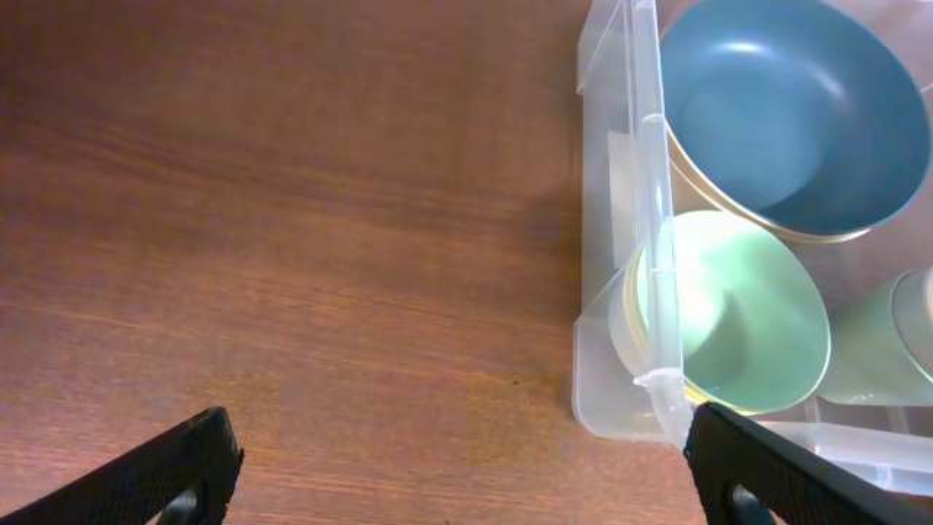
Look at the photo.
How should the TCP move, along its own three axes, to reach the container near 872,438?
Right: 17.9 centimetres; down: 8.7 centimetres; forward: 8.1 centimetres
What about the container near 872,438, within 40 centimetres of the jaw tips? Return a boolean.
True
